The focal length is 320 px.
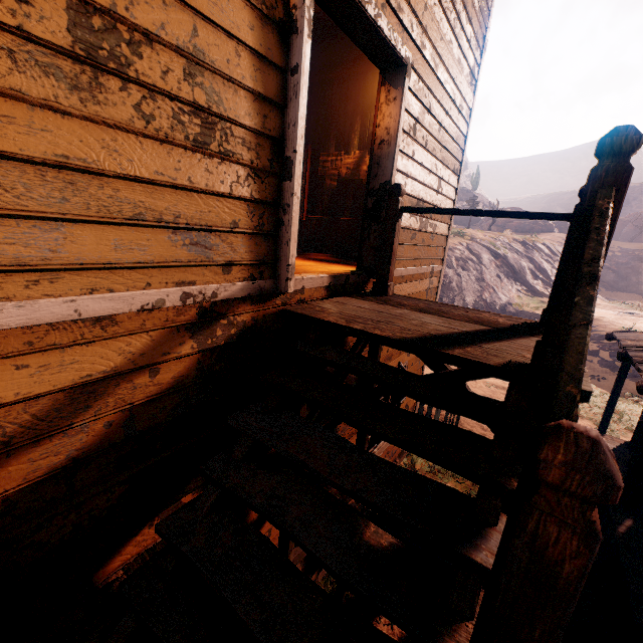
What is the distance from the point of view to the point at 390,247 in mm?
3480

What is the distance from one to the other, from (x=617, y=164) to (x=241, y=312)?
2203 millimetres

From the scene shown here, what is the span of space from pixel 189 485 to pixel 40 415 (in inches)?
46.0

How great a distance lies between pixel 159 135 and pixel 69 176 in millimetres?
475

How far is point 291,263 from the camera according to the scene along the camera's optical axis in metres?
2.51

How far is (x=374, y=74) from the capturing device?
6.55m

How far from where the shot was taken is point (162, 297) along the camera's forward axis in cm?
183

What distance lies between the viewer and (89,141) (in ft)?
4.62

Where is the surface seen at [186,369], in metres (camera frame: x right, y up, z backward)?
(-0.87, -0.31, -2.08)

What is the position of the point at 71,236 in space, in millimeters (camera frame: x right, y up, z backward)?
(-1114, 379, -1435)

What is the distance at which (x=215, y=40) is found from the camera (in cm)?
176

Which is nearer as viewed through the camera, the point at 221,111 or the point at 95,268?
the point at 95,268

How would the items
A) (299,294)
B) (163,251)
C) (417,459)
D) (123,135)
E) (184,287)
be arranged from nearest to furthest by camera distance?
1. (123,135)
2. (163,251)
3. (184,287)
4. (299,294)
5. (417,459)

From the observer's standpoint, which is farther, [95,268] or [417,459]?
[417,459]

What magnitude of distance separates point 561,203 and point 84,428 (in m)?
89.8

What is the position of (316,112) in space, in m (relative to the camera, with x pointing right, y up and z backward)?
(-0.10, 4.84, -7.43)

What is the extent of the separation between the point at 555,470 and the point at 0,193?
196cm

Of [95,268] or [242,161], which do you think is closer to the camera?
[95,268]

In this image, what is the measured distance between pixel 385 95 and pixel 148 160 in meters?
2.89

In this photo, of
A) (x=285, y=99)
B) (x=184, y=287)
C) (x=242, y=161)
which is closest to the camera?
(x=184, y=287)

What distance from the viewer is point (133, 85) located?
4.92 feet

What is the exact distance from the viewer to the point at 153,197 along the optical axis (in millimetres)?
1678

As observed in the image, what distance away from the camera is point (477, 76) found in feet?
18.1
